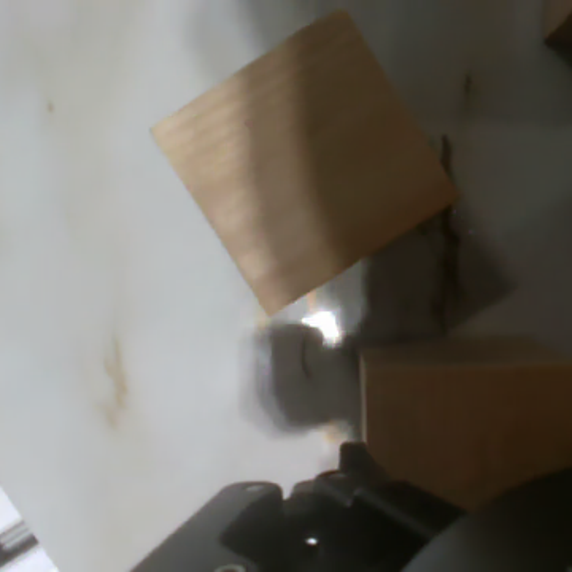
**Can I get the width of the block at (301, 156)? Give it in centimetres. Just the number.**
5.8

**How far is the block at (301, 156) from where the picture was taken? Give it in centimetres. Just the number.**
18.7

